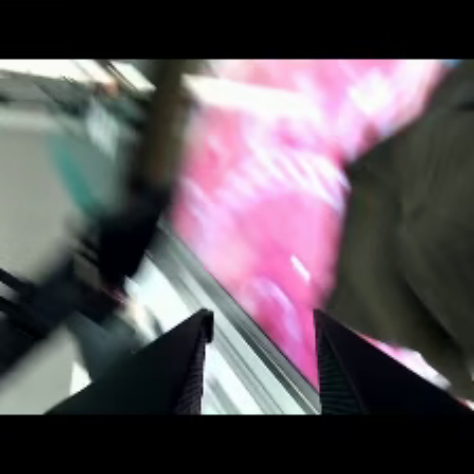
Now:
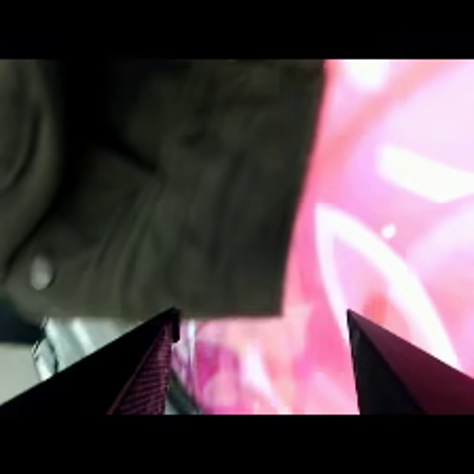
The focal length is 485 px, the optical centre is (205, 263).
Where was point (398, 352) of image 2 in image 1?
on the gripper
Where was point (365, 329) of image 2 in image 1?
on the gripper
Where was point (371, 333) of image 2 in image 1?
on the gripper
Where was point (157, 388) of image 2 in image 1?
on the gripper
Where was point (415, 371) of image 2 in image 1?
on the gripper
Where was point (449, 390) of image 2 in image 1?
on the gripper
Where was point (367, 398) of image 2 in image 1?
on the gripper
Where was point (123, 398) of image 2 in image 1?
on the gripper
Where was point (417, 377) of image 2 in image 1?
on the gripper
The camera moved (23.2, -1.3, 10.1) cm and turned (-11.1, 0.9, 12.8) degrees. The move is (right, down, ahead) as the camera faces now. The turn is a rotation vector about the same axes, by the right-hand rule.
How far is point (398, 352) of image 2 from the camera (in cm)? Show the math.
In image 1: it moves with the camera, so can't triangulate
Estimated depth ≈ 12.8 cm
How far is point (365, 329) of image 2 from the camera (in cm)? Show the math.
In image 1: it moves with the camera, so can't triangulate
Estimated depth ≈ 14.5 cm
